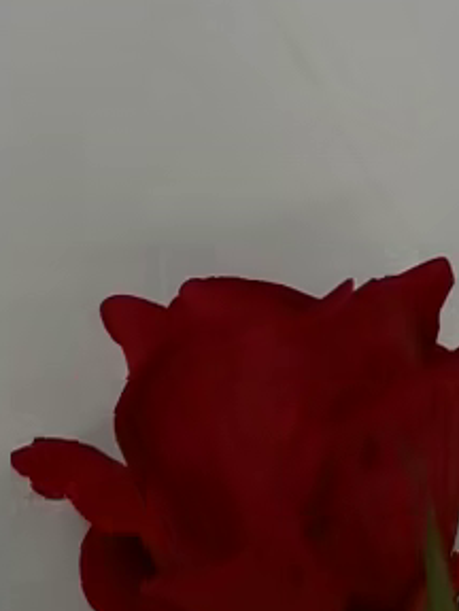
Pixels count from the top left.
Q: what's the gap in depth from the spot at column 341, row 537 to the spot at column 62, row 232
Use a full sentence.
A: The depth offset of the spot at column 62, row 232 relative to the spot at column 341, row 537 is 6.9 centimeters.
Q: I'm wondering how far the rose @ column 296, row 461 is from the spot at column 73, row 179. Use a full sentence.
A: The distance from the spot at column 73, row 179 to the rose @ column 296, row 461 is 10.0 centimeters.
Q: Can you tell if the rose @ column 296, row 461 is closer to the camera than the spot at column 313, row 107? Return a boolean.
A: true
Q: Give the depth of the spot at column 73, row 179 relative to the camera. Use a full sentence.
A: The distance from the camera to the spot at column 73, row 179 comes out to 19.1 centimeters.
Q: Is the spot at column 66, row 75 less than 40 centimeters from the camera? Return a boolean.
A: true
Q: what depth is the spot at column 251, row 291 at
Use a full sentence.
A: The spot at column 251, row 291 has a depth from the camera of 13.3 centimeters.
